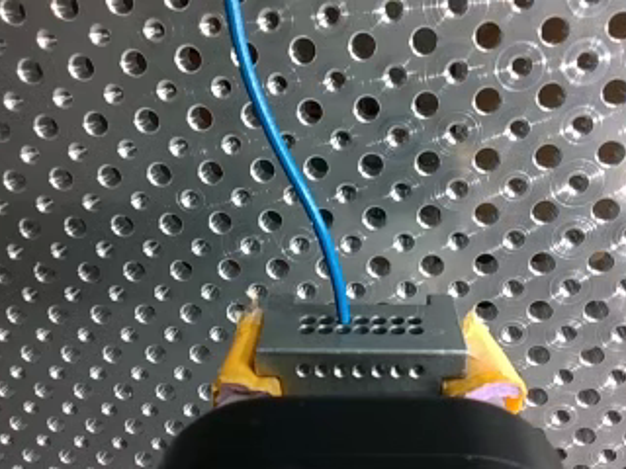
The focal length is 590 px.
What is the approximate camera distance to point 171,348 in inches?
10.17

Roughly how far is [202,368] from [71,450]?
0.09 m

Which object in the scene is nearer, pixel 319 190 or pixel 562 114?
pixel 562 114

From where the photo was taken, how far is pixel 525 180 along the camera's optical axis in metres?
0.20

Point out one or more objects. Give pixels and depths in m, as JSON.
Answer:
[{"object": "grey connector", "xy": [360, 339], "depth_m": 0.115}, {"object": "perforated bench", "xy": [570, 196], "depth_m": 0.200}]

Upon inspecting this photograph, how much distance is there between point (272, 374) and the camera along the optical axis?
0.12 metres

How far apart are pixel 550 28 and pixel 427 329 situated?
0.390ft

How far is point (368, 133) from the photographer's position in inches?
8.09

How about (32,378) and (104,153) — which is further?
(32,378)

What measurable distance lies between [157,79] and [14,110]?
2.31 inches

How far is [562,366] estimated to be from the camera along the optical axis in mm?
226

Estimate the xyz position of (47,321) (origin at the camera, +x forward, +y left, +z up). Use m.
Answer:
(0.265, 0.115, -0.038)

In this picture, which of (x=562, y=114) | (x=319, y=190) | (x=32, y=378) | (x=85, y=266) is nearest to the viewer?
(x=562, y=114)

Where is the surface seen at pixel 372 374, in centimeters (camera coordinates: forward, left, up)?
(11.3, -1.2, -2.7)

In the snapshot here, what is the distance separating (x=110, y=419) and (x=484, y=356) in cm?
22.0

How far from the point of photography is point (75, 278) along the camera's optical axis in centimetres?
25.3

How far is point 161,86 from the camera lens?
214 millimetres

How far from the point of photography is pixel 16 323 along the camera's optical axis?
269 millimetres
